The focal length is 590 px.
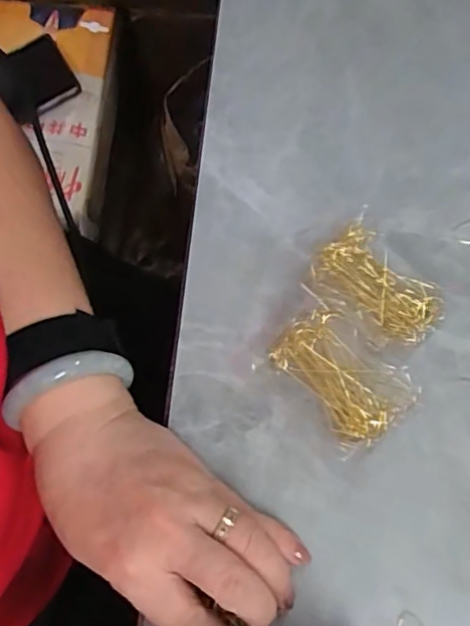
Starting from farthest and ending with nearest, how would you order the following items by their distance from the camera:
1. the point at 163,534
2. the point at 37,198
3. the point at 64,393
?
the point at 37,198 → the point at 64,393 → the point at 163,534

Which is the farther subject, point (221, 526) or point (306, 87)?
point (306, 87)

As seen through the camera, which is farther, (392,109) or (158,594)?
(392,109)

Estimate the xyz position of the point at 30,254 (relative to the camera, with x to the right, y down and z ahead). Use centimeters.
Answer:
(-10.8, -3.1, 31.5)

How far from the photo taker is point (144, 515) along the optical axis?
0.26m

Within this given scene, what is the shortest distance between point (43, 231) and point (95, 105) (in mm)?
384

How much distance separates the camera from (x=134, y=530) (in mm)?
257

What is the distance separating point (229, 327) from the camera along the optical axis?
0.32 metres

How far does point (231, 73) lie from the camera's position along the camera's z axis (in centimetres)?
35.9

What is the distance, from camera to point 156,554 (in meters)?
0.26

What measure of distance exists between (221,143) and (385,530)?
0.23 m

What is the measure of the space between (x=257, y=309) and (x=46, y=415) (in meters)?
0.12

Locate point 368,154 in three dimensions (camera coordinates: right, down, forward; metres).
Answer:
(0.079, -0.094, 0.346)

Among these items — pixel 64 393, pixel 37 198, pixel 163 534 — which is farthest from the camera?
pixel 37 198

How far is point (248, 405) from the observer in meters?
0.32

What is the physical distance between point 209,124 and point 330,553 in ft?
0.81

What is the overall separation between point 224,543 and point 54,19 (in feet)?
2.08

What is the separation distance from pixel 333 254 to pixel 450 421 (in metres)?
0.11

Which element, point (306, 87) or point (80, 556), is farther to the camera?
point (306, 87)

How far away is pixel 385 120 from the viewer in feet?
1.15

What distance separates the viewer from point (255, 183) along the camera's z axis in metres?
0.34

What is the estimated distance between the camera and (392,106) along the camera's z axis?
353mm

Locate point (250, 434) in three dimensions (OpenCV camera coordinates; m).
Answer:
(0.009, 0.065, 0.313)
